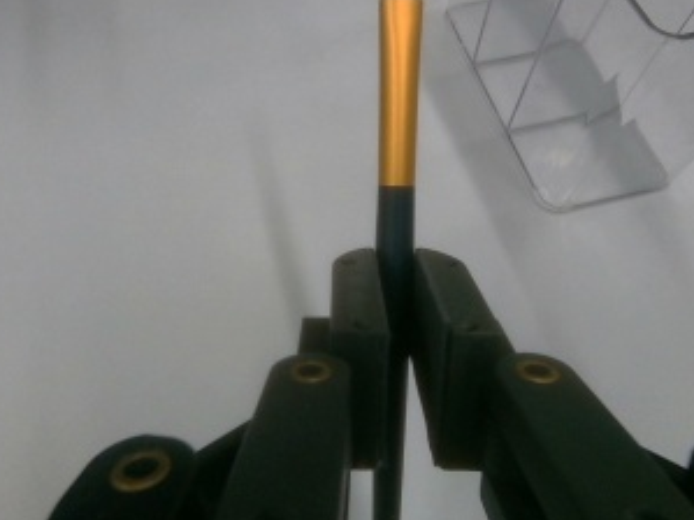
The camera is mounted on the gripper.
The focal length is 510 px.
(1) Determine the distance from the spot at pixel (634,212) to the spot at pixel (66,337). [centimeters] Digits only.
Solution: 22.0
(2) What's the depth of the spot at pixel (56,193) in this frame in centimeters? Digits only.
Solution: 20.4
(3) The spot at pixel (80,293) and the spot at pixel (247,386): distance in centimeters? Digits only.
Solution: 7.3
